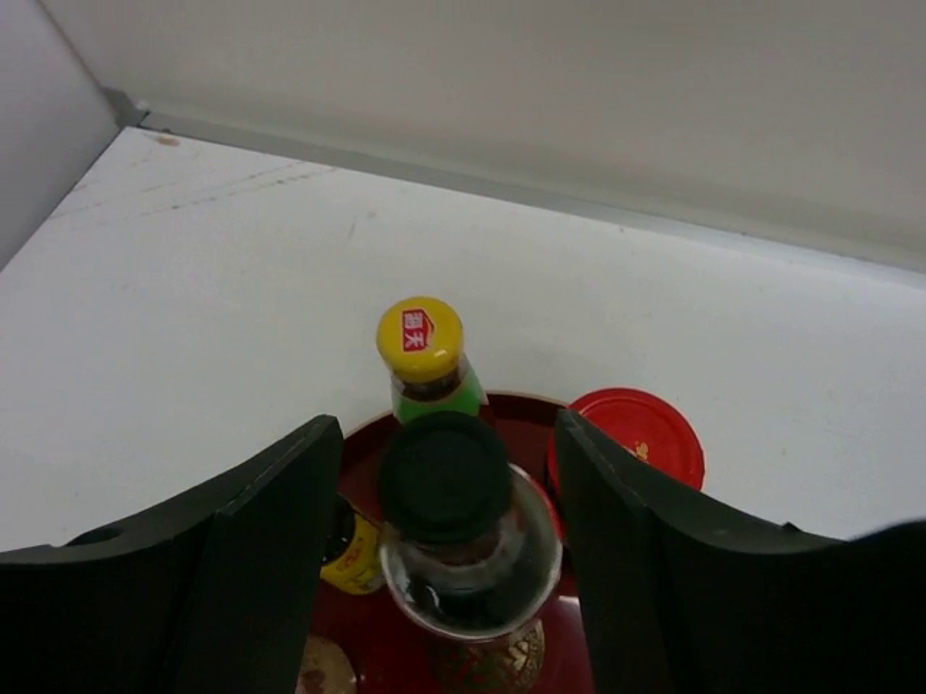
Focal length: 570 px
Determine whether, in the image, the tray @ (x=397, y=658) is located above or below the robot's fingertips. Below
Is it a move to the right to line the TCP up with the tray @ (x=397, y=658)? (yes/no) No
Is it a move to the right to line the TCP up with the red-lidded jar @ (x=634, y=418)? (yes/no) Yes
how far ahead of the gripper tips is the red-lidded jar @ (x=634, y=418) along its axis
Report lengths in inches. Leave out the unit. 2.2
